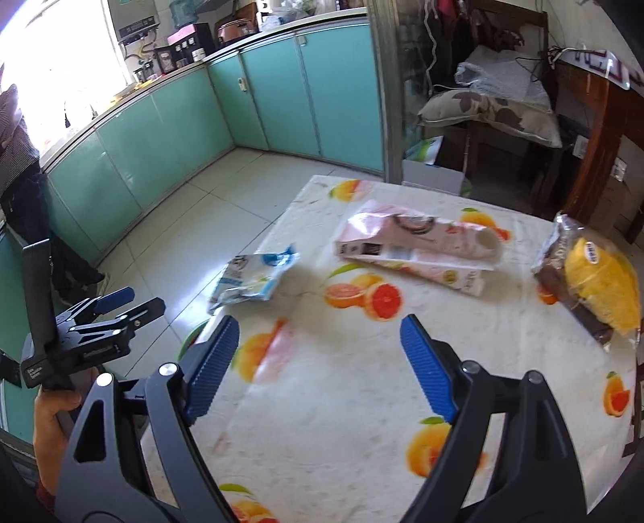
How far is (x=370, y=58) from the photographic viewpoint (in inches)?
26.73

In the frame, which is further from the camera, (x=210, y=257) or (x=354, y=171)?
(x=354, y=171)

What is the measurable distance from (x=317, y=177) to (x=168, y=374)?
355mm

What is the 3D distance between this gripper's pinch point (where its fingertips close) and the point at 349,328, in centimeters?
9.5

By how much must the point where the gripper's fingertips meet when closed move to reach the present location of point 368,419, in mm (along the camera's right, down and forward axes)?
(36, 94, 30)

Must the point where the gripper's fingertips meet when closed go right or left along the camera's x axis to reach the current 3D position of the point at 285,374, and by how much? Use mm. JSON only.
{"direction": "left", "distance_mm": 32}

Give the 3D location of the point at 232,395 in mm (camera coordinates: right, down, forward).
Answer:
(-81, 131, 189)

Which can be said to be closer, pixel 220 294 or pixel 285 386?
pixel 285 386

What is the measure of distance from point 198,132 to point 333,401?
1.77m

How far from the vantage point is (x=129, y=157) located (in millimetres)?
1097

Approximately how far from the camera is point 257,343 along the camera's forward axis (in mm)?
222

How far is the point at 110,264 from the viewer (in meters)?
1.13

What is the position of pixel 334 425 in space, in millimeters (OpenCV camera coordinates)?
(11, 137, 161)

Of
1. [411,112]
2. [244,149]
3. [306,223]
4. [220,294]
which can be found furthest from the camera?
[244,149]

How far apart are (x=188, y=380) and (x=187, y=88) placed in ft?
5.81

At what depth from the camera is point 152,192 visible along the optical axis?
4.369 ft

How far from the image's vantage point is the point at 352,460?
5.46 inches

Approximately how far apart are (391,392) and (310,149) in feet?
4.18

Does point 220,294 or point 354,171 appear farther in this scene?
point 354,171

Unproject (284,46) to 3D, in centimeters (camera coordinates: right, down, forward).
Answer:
(-16.1, -92.2, 81.7)

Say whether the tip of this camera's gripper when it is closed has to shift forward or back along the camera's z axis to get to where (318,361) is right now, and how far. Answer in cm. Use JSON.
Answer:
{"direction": "forward", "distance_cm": 7.1}

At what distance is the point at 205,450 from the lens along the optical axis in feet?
0.50

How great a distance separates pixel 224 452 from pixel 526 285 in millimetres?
337

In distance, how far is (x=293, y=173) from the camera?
4.137ft

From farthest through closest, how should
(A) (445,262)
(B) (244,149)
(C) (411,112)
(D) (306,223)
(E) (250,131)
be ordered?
(B) (244,149), (E) (250,131), (C) (411,112), (D) (306,223), (A) (445,262)

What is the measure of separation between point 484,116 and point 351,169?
724mm

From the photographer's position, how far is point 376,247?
247 millimetres
